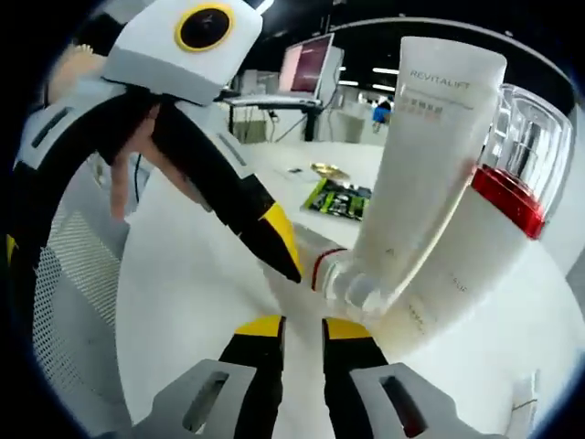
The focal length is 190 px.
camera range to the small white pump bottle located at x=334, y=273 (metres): 0.107
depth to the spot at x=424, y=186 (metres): 0.075
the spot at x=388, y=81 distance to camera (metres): 3.864
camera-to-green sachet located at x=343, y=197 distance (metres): 0.280
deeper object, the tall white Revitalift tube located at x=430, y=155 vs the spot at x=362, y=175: spot at x=362, y=175
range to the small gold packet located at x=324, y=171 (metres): 0.356
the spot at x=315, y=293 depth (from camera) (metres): 0.148
